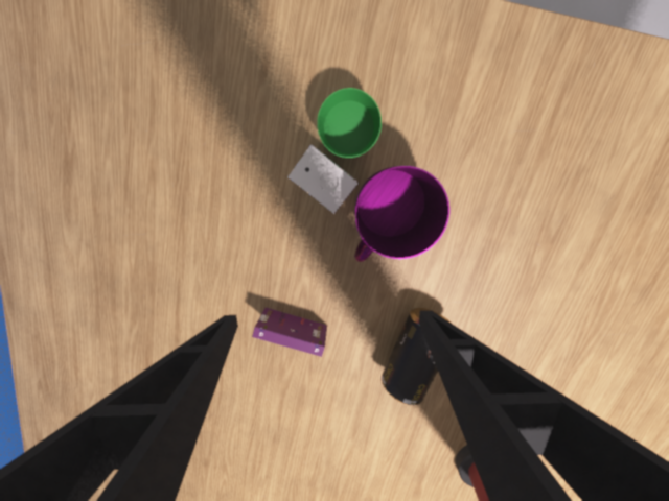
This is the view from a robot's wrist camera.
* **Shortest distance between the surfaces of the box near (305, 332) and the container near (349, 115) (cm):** 24 cm
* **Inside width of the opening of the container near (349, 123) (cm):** 7 cm
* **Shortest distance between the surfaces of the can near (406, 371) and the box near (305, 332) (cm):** 10 cm
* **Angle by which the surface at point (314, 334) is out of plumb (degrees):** 0°
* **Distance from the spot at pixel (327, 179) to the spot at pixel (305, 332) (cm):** 21 cm
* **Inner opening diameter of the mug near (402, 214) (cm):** 10 cm
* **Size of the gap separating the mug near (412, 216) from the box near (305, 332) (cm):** 13 cm
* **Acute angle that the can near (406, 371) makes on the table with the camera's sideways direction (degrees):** 72°
